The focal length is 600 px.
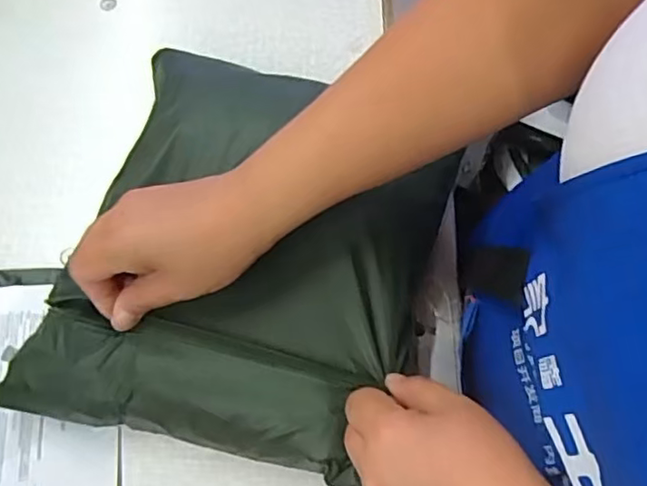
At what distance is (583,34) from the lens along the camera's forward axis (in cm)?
28.0

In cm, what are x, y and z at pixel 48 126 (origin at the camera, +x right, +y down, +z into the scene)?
(-22.7, -9.6, 49.9)

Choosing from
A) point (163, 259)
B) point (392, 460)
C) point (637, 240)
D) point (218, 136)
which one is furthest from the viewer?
point (218, 136)

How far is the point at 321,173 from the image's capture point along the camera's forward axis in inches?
12.27

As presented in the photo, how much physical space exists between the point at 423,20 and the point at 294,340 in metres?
0.193

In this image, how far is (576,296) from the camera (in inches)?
8.43

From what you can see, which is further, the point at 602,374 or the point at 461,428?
the point at 461,428

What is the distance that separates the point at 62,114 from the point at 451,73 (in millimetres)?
350

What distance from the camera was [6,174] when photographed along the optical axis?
1.573 feet

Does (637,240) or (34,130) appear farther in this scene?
(34,130)

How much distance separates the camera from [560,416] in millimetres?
238

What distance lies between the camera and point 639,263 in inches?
7.10

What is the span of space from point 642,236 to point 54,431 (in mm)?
368

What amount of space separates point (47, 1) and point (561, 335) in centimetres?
51.6

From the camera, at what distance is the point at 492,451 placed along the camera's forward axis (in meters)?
0.293

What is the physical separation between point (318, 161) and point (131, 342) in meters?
0.160

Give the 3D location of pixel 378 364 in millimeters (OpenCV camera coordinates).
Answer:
(33, 73, 360)

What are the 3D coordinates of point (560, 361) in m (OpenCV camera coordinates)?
(0.091, 0.045, 0.233)

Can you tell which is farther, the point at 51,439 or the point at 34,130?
the point at 34,130

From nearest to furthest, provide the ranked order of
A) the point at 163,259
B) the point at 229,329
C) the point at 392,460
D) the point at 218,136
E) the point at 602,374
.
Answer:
1. the point at 602,374
2. the point at 392,460
3. the point at 163,259
4. the point at 229,329
5. the point at 218,136

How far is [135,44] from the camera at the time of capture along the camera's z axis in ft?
1.725

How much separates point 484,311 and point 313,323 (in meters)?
0.105

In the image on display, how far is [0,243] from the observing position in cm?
45.3
